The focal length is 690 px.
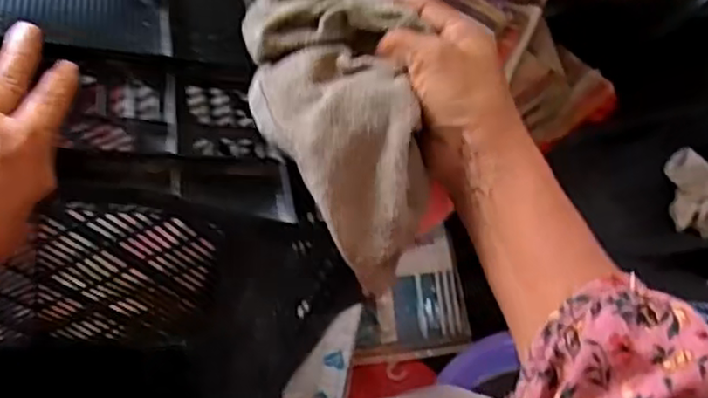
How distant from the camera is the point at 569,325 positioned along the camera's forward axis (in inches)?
12.07

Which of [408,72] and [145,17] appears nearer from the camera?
[408,72]

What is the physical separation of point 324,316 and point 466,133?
0.55 m

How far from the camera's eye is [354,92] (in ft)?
1.14

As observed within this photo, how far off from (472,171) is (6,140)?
218mm

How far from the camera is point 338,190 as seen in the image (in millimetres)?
338

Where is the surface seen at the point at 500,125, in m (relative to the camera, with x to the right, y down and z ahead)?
(0.075, -0.038, 0.351)

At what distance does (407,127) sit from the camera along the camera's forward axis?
34.5 cm

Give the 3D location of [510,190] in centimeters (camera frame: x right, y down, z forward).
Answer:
(7.7, -0.4, 34.2)

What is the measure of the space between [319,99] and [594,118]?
0.60 m

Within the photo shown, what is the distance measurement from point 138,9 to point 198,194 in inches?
5.95

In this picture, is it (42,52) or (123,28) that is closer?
(42,52)

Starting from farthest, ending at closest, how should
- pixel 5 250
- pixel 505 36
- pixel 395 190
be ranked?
pixel 505 36
pixel 395 190
pixel 5 250

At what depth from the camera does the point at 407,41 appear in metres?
0.36

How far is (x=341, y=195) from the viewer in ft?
1.11

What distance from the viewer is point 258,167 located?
369 millimetres

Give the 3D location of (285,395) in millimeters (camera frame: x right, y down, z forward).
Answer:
(-82, 237, 832)

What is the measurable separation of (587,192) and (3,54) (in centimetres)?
64.5

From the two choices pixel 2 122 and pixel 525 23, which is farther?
pixel 525 23

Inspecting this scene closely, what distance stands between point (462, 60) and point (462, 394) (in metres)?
0.20

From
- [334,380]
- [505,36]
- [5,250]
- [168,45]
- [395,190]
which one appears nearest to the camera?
[5,250]

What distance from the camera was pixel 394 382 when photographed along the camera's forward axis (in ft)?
2.87

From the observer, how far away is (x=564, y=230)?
329 mm
